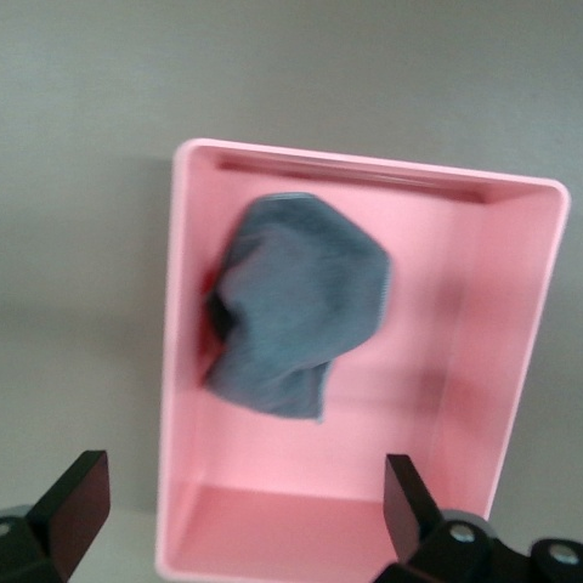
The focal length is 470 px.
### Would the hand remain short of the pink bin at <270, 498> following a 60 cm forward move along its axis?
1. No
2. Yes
1.

